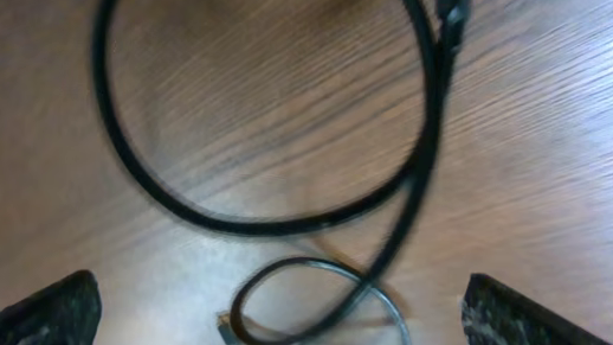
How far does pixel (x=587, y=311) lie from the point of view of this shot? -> about 8.9 in
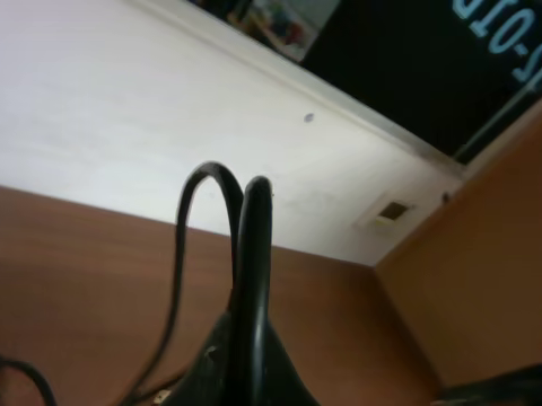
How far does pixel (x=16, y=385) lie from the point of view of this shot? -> about 15.9 in
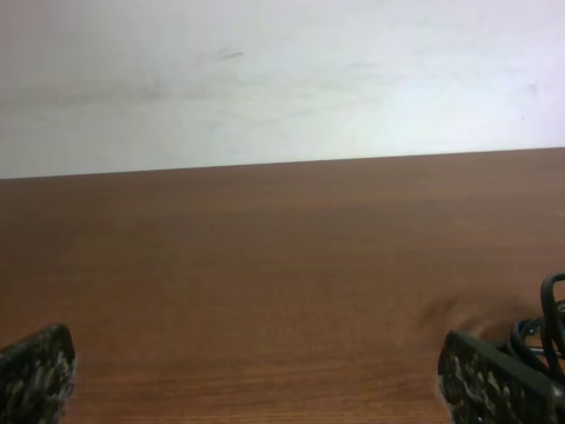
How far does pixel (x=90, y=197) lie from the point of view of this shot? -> about 21.5 in
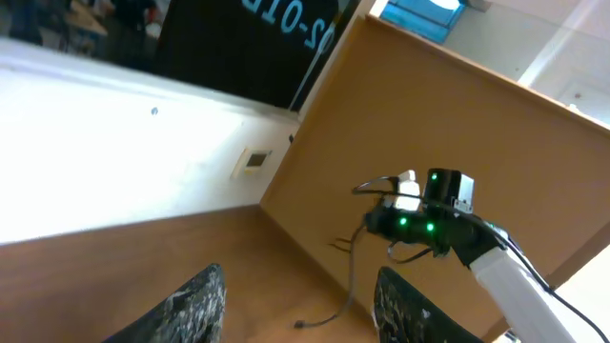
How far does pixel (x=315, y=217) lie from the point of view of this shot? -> about 44.3 in
